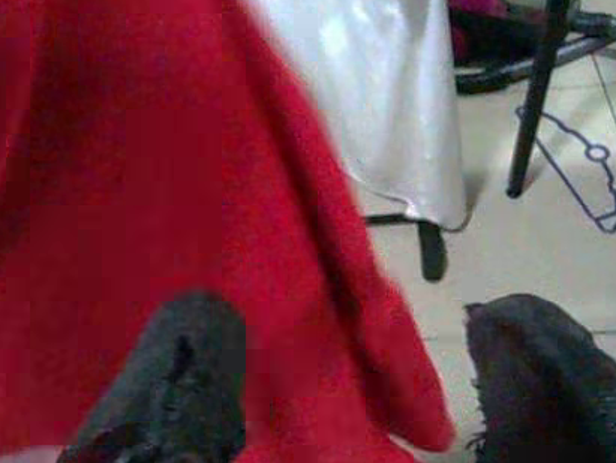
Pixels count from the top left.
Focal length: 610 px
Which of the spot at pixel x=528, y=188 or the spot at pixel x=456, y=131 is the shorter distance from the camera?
The spot at pixel x=456, y=131.

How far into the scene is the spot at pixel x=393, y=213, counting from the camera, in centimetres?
Estimated at 105.5 centimetres.

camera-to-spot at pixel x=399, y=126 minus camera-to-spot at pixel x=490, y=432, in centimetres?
78.9 centimetres farther.

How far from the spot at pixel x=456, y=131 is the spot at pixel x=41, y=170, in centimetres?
About 74.3 centimetres apart.

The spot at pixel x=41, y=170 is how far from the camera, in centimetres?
Roughly 15.5 centimetres from the viewpoint.

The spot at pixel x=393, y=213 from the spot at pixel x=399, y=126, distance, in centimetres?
~21.3 centimetres

